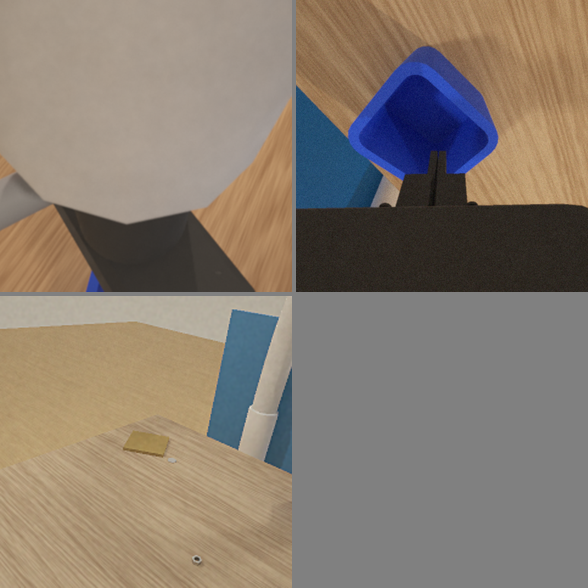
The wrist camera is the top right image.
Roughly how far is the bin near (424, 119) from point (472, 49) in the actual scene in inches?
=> 3.5 in
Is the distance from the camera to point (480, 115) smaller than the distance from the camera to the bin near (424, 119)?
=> yes
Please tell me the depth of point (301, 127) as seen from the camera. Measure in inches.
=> 24.5 in
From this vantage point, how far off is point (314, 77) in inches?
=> 8.6 in
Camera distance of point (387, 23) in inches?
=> 7.4 in
